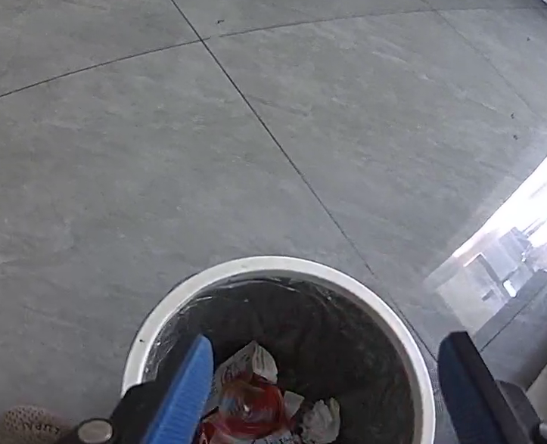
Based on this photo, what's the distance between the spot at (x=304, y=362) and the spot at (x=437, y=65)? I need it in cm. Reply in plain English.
About 93.9cm, straight-line.
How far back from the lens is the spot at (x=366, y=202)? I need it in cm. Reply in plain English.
Close to 80.1cm.
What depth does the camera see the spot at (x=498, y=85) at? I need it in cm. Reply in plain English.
About 116.0cm from the camera.
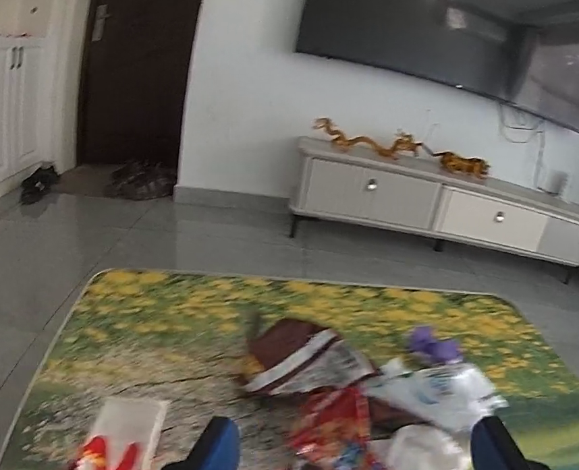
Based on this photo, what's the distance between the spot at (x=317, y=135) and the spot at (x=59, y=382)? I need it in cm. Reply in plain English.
About 177.7cm, straight-line.
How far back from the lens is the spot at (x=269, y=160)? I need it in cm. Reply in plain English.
Close to 201.9cm.
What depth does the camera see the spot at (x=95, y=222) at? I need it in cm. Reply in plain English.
About 179.7cm from the camera.
